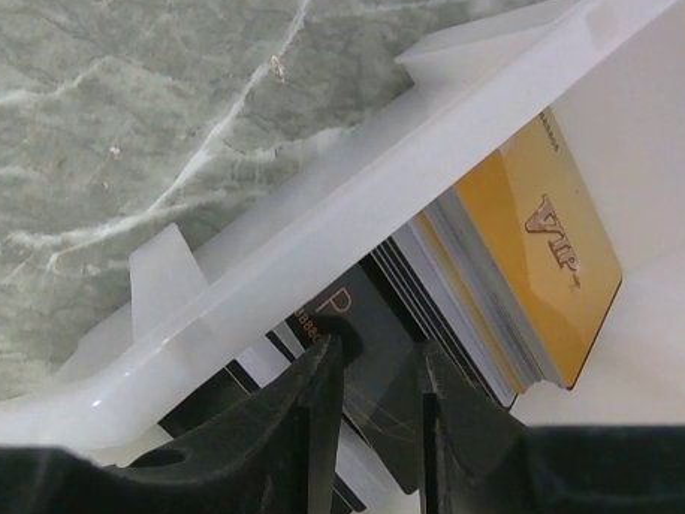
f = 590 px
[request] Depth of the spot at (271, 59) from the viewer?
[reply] Roughly 161 millimeters from the viewpoint.
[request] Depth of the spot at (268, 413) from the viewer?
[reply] Roughly 95 millimeters from the viewpoint.
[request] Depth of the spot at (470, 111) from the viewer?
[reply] Roughly 97 millimeters from the viewpoint.
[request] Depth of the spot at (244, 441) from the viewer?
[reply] Roughly 84 millimeters from the viewpoint.
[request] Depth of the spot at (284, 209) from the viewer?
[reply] Roughly 152 millimeters from the viewpoint.
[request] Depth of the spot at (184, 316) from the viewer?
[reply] Roughly 91 millimeters from the viewpoint.
